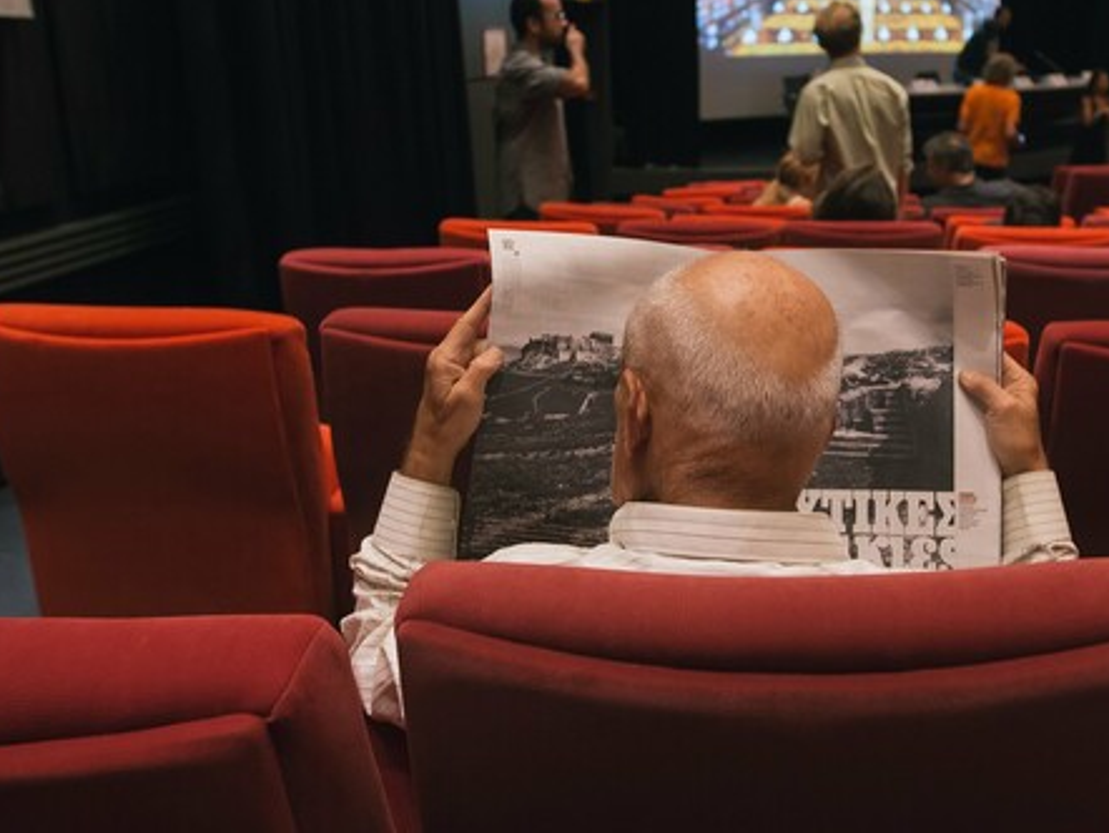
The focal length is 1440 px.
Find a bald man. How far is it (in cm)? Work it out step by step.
Position in the image: (683, 452)
Endpoints: (382, 508), (1034, 387)
Size in pixels = sqrt((1034 - 382)**2 + (508 - 387)**2) = 663 px
True size ~ 62.3 cm
Depth = focal length * true size / size in pixels = 1440 * 62.3 / 663 = 135.3 cm
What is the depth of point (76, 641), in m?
1.016
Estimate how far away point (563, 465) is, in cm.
158.0
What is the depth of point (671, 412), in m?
1.348
